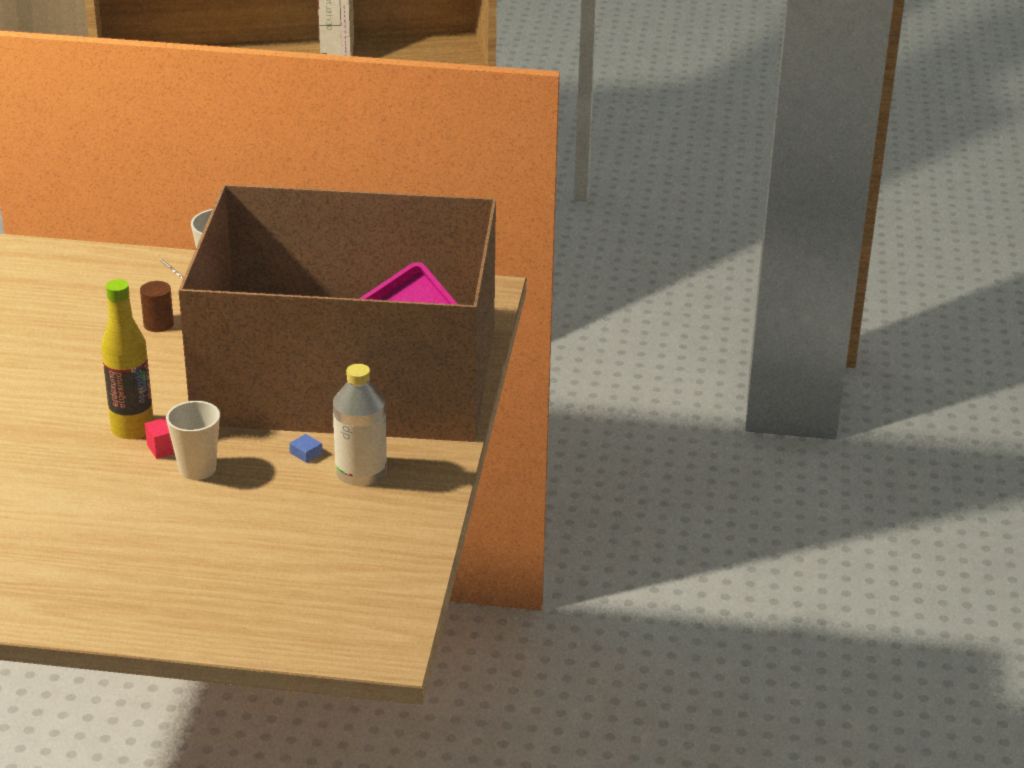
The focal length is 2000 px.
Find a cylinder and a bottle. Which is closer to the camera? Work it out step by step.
Cylinder: pixel (157, 306), depth ≈ 297.3 cm
Bottle: pixel (360, 430), depth ≈ 263.8 cm
Depths: 263.8 < 297.3
Answer: bottle
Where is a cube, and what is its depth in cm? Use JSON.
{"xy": [159, 438], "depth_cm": 271.7}
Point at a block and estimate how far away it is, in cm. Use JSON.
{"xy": [305, 448], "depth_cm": 272.8}
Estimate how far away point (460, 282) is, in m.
2.982
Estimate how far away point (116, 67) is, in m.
3.371
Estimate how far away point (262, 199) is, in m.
2.930
